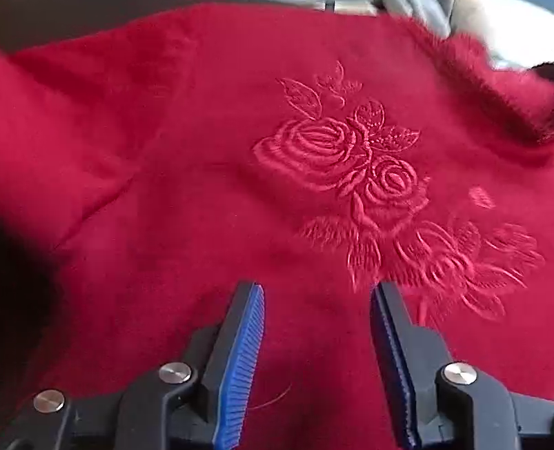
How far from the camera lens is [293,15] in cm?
21.9

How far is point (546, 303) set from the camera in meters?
0.135

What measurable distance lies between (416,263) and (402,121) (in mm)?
74

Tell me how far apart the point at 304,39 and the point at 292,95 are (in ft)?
0.156

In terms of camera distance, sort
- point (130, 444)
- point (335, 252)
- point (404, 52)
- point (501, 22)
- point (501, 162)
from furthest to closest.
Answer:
point (501, 22)
point (404, 52)
point (501, 162)
point (335, 252)
point (130, 444)

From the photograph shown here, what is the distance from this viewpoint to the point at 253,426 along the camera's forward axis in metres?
0.110

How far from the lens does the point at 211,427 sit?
0.228 feet

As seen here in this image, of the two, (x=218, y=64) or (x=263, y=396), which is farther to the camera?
(x=218, y=64)

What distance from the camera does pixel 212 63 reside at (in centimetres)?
18.5

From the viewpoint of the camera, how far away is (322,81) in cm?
19.1

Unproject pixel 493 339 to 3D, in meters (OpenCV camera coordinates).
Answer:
(0.071, 0.040, 0.125)

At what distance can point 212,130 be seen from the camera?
0.165m

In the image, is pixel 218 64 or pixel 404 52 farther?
pixel 404 52

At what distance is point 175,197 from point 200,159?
2.0 cm

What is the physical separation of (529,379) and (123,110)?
181 mm

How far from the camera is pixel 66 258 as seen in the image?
0.123 meters

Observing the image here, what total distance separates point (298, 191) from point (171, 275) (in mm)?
55

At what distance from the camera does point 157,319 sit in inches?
4.66

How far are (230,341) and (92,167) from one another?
0.280ft

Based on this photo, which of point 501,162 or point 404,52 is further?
point 404,52

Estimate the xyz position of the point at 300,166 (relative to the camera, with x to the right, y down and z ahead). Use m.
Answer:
(0.009, -0.022, 0.159)

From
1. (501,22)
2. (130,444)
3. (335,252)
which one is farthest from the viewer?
(501,22)

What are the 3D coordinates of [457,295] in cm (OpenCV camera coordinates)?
(6.1, 2.5, 13.5)
